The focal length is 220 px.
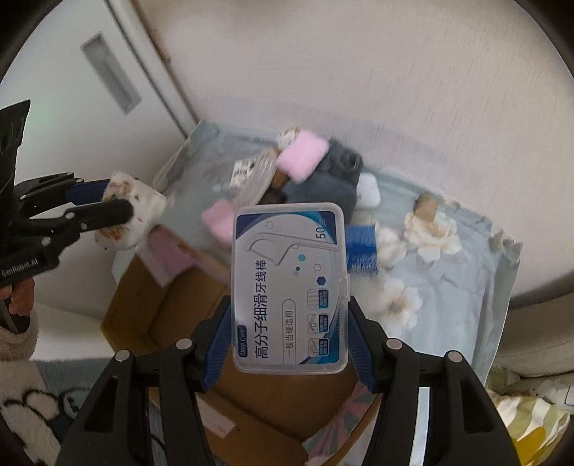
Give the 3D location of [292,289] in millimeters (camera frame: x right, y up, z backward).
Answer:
(2, -21, -102)

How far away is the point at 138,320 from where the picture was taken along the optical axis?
0.858 feet

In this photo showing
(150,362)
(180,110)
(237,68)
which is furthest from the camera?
(180,110)

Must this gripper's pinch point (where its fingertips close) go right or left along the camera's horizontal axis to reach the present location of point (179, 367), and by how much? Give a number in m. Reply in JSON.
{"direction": "left", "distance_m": 0.037}

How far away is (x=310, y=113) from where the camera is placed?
11.71 inches

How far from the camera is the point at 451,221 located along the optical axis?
28.9cm

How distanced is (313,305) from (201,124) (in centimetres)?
48.1

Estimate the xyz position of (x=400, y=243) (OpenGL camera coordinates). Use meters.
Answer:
(0.167, 0.000, -0.295)

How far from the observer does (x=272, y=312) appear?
0.330ft

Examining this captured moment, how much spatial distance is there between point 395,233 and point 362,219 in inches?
2.19

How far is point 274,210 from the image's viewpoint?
0.114 meters

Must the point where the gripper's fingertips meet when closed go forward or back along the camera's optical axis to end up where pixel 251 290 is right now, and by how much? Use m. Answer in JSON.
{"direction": "back", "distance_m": 0.025}

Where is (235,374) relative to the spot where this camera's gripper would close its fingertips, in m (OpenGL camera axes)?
(-0.070, -0.137, -0.121)

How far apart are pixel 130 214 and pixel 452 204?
405 mm

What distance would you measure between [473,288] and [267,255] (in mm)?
334

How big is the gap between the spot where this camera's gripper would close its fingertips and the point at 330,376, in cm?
17.4

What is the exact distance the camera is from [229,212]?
32.3 cm

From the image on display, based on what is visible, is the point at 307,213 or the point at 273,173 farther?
the point at 273,173

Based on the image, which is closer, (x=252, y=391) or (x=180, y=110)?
(x=252, y=391)

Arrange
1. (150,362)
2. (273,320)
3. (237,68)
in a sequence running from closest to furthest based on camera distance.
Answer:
(150,362), (273,320), (237,68)

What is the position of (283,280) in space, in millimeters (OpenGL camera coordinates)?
(-1, -17, -103)

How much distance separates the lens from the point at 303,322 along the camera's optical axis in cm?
9.8

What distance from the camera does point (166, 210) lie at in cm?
39.3

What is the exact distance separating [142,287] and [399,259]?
365 millimetres

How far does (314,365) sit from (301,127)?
1.155 feet

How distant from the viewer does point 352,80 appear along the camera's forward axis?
21.1 cm

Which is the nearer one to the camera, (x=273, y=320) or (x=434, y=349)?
(x=273, y=320)
